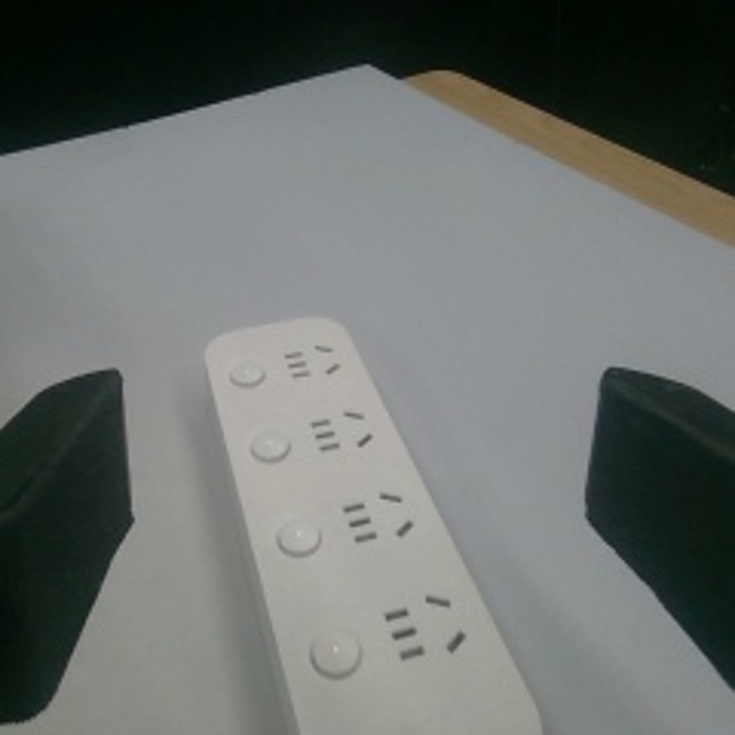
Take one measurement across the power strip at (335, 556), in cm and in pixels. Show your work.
Real size: about 6.6 cm
Edges: (265, 592), (432, 508)
Size in the image = sqrt((432 - 265)^2 + (592 - 508)^2) = 187 px
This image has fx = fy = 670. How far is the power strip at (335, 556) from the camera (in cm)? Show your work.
Depth = focal length * real size / size in the image = 670 * 6.6 / 187 = 23.6 cm
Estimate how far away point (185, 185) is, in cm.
47.8
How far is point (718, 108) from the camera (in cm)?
179.2
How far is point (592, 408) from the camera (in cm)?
31.7
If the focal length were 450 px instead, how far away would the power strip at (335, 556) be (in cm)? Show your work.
Depth = focal length * real size / size in the image = 450 * 6.6 / 187 = 15.9 cm
